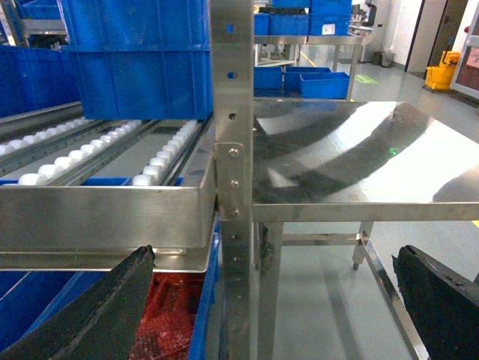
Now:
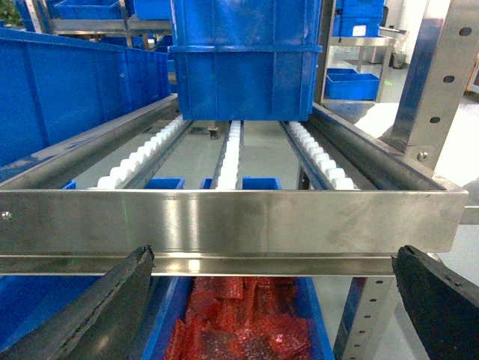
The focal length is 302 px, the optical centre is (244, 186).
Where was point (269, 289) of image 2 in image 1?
[179, 287]
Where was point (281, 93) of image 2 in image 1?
[176, 92]
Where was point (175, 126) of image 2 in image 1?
[70, 125]
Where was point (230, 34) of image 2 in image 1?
[119, 34]
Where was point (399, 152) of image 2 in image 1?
[210, 149]
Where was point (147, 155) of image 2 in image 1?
[1, 153]
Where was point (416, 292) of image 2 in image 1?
on the gripper
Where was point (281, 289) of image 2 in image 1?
[194, 286]
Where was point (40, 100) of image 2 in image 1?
out of view
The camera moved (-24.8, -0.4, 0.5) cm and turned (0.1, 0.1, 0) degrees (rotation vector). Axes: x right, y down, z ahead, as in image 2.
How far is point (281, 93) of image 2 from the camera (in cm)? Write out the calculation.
In image 1: (176, 92)
Lens distortion: small
Without the rotation = (176, 92) rotated by (-0.1, -0.1, 0) degrees = (175, 93)
Shift in x = 175 − 281 = -106 px
Pixels from centre = 175 − 244 = -69 px
Depth = (focal length × move right − pixels from centre × move ahead) / shift = (302 × (-24.8) − (-69) × 0.5) / (-106) = (-7489.6 − (-34.5)) / (-106) = -7455.1 / (-106) = 70.3 cm
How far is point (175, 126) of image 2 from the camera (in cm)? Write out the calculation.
In image 1: (70, 125)
Lens distortion: small
Without the rotation = (70, 125) rotated by (-0.1, -0.1, 0) degrees = (69, 125)
Shift in x = 69 − 175 = -106 px
Pixels from centre = 69 − 244 = -175 px
Depth = (focal length × move right − pixels from centre × move ahead) / shift = (302 × (-24.8) − (-175) × 0.5) / (-106) = (-7489.6 − (-87.5)) / (-106) = -7402.1 / (-106) = 69.8 cm
